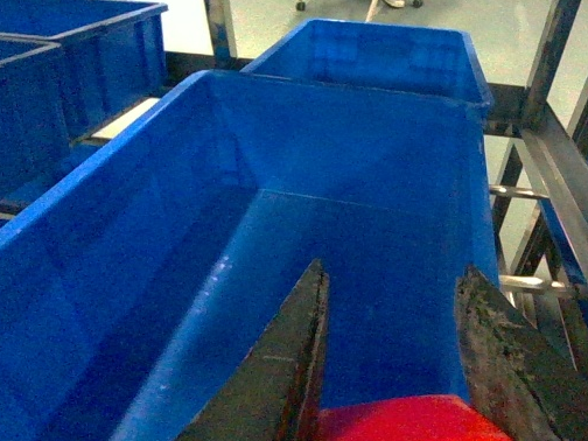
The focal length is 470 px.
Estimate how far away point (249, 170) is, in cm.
61.7
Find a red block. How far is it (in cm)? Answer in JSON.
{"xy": [417, 418], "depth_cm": 7.4}
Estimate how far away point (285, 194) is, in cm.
62.3
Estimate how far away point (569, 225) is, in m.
0.657
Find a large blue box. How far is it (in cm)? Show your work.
Position in the image: (18, 134)
Edge pixels: (18, 41), (18, 186)
Span in pixels = 186 - 41 = 145 px
Physical span ~ 20.8 cm
Distance from the camera = focal length * physical span / span in pixels = 470 * 20.8 / 145 = 67.4 cm
